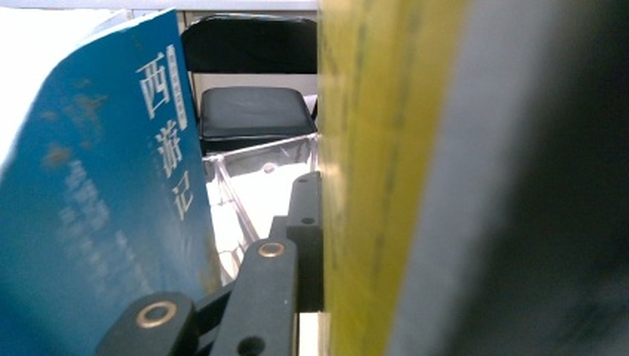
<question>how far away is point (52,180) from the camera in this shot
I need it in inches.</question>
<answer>3.4 inches</answer>
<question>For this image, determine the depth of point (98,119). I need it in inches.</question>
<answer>4.3 inches</answer>
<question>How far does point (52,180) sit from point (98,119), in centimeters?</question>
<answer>3.1 centimeters</answer>
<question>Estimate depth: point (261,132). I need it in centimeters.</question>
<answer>104.9 centimeters</answer>
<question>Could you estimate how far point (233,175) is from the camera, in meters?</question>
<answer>0.247 meters</answer>
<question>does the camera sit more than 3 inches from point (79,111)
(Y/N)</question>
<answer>Y</answer>
